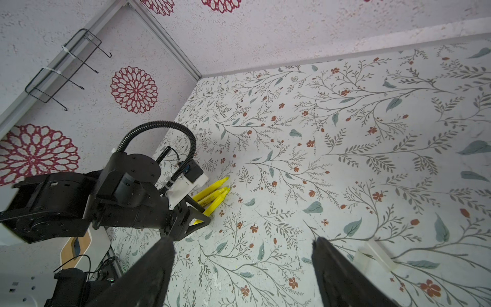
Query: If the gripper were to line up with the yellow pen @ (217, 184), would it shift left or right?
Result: I'm going with left.
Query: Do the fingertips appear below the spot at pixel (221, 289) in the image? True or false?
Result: False.
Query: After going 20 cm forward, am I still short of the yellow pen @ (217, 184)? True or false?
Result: True
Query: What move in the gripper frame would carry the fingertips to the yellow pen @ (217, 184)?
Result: Shift 7.0 cm to the left, 18.3 cm down and 29.5 cm forward.
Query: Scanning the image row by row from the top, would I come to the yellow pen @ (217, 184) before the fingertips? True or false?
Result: True.
